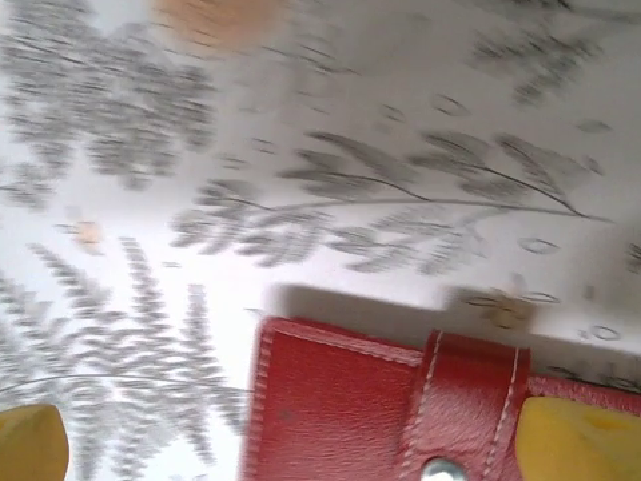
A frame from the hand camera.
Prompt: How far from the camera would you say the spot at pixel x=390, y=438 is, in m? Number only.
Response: 0.125

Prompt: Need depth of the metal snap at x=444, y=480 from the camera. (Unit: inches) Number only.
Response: 4.6

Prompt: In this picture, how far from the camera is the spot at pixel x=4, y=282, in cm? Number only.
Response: 18.9

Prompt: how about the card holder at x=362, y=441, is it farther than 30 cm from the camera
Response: No.

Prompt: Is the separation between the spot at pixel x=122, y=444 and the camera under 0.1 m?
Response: No.

